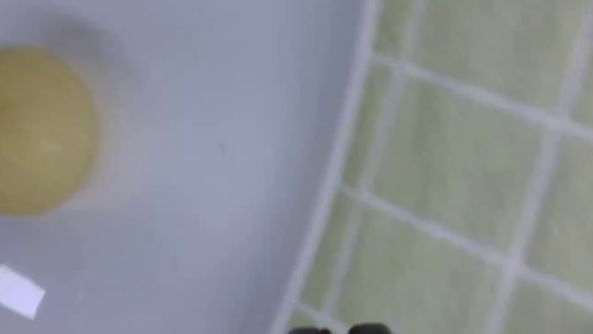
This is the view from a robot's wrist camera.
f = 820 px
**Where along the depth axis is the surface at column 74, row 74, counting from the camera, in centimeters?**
30.5 centimeters.

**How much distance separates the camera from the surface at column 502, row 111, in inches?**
9.7 inches.

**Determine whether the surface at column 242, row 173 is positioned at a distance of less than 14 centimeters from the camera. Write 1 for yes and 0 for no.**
0

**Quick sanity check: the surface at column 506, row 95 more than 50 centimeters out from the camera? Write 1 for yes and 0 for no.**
0

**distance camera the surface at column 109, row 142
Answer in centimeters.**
30.3 centimeters.

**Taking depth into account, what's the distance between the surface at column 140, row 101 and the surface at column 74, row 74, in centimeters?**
2.9 centimeters.

